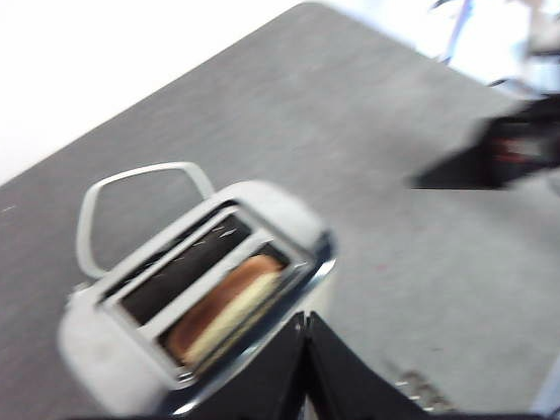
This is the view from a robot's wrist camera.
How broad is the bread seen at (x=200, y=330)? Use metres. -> 0.041 metres.
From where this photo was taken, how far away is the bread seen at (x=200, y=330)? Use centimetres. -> 39.8 centimetres.
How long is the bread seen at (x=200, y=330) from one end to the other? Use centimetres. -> 12.4 centimetres.
